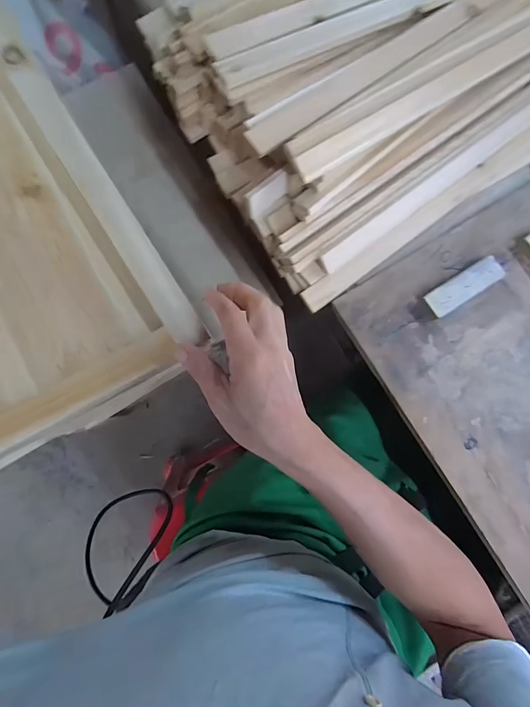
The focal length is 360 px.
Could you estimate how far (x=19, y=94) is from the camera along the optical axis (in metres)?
0.314

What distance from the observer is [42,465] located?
1.002 m

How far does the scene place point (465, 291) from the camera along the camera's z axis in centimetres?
41.8

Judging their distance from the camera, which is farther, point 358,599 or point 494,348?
point 494,348

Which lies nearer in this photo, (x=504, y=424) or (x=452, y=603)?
(x=452, y=603)

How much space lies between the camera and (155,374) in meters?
0.288

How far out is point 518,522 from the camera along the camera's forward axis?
0.400 m

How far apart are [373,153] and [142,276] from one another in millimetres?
302

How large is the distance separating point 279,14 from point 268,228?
220mm

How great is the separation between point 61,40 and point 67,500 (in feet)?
3.656

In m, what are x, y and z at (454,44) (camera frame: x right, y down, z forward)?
(0.228, -0.371, 0.427)

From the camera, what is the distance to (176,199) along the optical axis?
69.1cm

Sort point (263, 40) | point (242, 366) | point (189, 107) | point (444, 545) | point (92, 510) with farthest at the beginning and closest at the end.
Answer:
point (92, 510) → point (189, 107) → point (263, 40) → point (444, 545) → point (242, 366)

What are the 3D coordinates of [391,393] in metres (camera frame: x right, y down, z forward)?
(0.148, 0.047, 0.417)

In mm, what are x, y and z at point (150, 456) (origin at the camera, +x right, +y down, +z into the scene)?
(-328, 295, 1021)

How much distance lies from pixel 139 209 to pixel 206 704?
0.688m

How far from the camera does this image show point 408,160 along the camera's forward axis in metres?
0.434

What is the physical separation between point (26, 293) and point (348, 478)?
309 millimetres

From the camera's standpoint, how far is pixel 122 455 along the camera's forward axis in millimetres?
1028

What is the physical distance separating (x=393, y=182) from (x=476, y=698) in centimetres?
47.9

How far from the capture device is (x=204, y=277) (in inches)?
26.57

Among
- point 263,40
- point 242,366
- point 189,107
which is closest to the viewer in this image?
point 242,366

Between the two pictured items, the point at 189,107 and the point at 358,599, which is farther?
the point at 189,107
